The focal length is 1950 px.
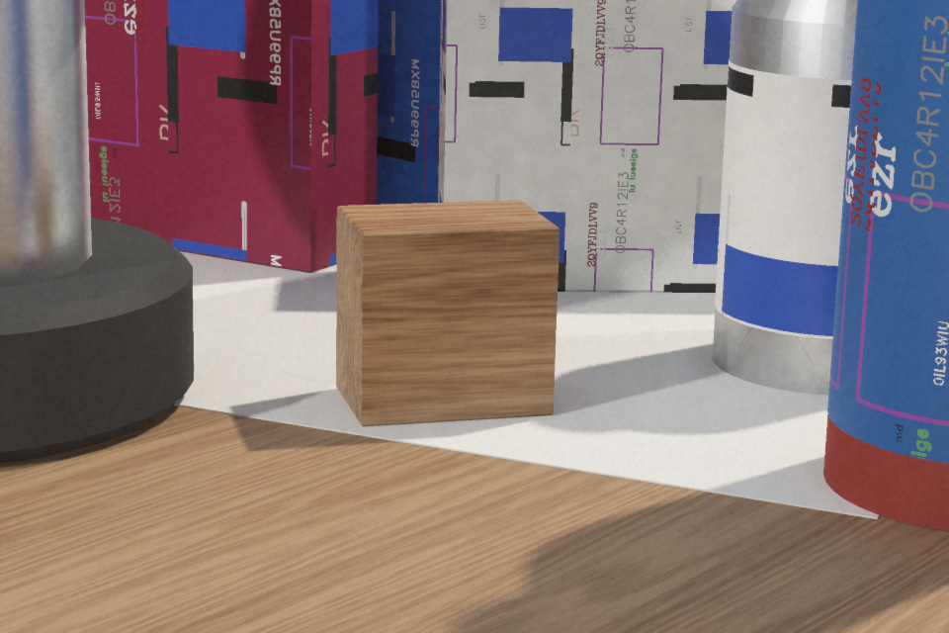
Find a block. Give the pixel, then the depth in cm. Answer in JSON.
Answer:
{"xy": [446, 312], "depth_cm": 46.9}

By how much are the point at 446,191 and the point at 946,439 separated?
8.77 inches

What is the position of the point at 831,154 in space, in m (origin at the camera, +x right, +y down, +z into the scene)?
(0.090, -0.041, 0.490)

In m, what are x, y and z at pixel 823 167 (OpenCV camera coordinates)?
(0.088, -0.037, 0.491)

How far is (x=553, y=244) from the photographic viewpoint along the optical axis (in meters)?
0.472

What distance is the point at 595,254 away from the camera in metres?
0.601

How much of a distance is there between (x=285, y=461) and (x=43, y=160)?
9.0 centimetres

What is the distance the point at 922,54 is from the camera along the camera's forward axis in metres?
0.395

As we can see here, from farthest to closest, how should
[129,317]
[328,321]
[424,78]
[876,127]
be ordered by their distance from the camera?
[424,78]
[328,321]
[129,317]
[876,127]

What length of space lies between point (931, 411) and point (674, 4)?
8.27 inches

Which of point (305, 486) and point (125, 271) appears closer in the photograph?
point (305, 486)

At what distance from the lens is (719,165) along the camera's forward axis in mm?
596

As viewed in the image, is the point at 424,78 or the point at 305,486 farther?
the point at 424,78

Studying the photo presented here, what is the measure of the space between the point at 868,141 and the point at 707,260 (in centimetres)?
19.4

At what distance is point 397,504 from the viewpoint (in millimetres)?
422

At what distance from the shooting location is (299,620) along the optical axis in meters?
0.362

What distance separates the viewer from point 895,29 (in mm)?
399

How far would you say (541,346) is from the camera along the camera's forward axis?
478mm
